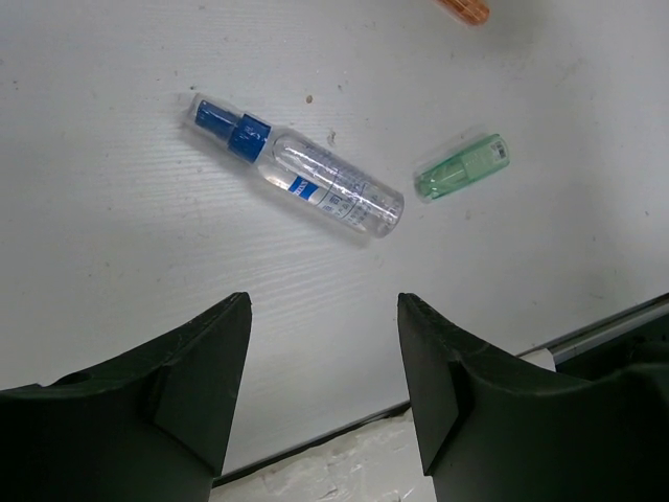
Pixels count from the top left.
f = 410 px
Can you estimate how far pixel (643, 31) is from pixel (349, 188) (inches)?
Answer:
I'd say 16.2 inches.
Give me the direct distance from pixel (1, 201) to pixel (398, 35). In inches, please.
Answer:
The distance is about 10.3 inches.
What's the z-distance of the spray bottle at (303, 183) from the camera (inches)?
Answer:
Its depth is about 8.9 inches.
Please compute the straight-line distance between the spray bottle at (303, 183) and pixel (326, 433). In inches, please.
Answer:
Best guess: 6.0 inches.
